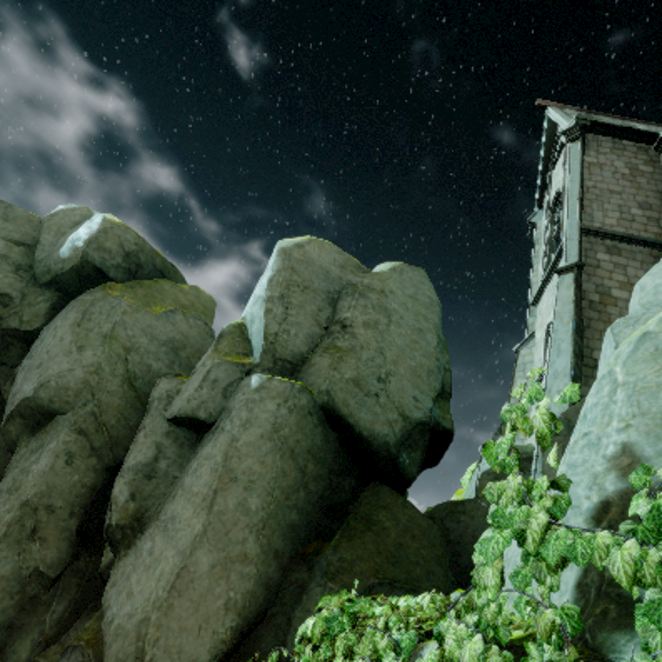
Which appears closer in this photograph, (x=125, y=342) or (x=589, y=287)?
(x=125, y=342)

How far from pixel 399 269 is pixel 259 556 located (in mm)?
7225

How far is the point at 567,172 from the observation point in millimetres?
19286

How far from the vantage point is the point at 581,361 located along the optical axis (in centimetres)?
1415

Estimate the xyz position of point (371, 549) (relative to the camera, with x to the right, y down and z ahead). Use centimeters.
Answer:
(64, 345, 799)

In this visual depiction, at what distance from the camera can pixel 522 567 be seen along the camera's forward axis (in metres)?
2.22

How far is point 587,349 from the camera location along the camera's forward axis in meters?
14.5

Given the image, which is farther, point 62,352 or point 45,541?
point 62,352

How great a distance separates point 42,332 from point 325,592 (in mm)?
8288

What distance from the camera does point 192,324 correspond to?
12.6 meters

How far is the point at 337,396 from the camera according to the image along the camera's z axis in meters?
9.17

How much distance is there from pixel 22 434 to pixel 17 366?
2468 mm

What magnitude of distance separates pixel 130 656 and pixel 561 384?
36.6ft

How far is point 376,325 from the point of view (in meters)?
10.7

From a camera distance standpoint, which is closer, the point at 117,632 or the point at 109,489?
the point at 117,632

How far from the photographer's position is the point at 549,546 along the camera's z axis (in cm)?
211

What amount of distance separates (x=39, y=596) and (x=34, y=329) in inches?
223

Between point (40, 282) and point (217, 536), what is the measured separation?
7986mm

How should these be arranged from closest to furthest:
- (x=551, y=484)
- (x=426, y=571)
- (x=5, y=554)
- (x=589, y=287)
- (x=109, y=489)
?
(x=551, y=484)
(x=426, y=571)
(x=5, y=554)
(x=109, y=489)
(x=589, y=287)

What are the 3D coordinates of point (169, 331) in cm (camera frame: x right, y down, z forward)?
(-345, 9, 1203)

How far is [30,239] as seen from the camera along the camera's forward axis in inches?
525

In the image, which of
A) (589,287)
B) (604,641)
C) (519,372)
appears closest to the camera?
(604,641)

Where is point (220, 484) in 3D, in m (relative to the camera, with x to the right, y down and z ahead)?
(-1.60, 2.31, 7.86)
